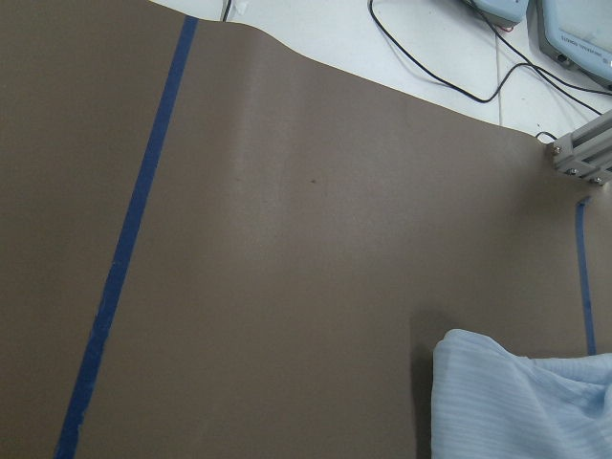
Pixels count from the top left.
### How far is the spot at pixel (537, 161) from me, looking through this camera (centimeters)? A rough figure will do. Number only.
44

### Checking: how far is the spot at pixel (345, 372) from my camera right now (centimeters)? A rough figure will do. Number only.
31

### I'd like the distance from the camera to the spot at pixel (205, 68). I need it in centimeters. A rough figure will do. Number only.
35

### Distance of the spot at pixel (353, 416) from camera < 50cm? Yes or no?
Yes.

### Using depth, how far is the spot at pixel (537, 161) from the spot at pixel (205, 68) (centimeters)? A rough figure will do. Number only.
33

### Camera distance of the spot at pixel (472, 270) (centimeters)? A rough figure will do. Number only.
38

